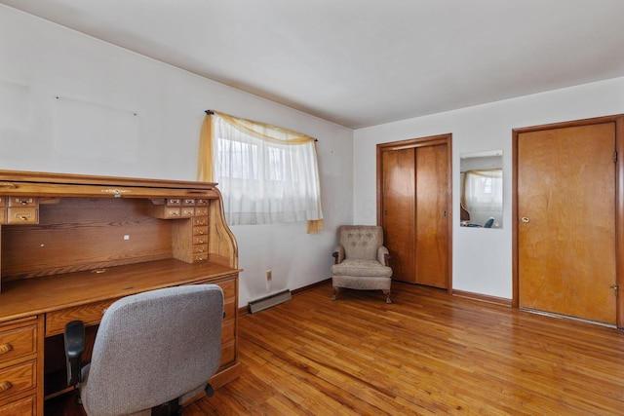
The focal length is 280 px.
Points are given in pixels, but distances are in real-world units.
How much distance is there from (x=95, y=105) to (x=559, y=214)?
14.5 feet

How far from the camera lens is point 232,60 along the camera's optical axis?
2369 millimetres

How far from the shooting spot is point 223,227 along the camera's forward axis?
2135mm

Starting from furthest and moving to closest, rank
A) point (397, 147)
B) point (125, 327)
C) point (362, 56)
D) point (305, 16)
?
point (397, 147) > point (362, 56) > point (305, 16) > point (125, 327)

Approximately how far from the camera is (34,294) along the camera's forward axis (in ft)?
4.68

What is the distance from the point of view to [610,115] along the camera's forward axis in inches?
109

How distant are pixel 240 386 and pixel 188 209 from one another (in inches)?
50.8

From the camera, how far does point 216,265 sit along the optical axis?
212 cm

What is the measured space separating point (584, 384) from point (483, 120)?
9.06ft

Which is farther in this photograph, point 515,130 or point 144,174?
point 515,130

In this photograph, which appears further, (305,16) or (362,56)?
(362,56)

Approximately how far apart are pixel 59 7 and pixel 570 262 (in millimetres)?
4814

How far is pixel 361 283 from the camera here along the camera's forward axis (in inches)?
136

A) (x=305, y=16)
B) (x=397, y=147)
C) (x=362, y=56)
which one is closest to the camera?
(x=305, y=16)

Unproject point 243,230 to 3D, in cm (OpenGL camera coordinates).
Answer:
(-74, -24, -306)

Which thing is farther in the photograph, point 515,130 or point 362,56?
point 515,130

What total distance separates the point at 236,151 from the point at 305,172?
41.9 inches

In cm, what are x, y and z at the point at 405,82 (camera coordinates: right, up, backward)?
(92, 124, -280)

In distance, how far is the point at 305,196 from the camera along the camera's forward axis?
12.1ft

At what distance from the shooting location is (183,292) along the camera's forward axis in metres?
1.13

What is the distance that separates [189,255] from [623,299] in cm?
400

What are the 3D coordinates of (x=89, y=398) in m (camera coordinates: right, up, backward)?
(-0.84, -0.72, -1.06)

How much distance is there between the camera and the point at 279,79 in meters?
2.72
